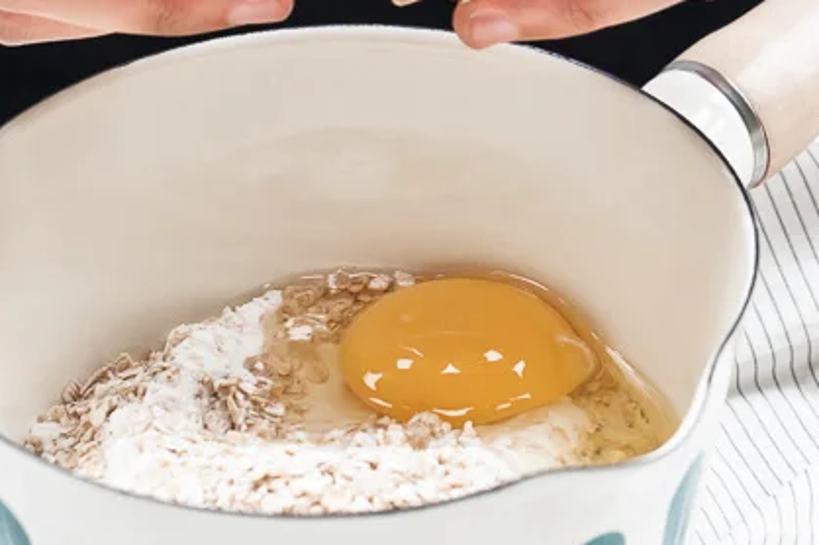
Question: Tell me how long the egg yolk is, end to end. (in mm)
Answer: 46 millimeters

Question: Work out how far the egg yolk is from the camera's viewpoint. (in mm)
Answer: 512 millimeters

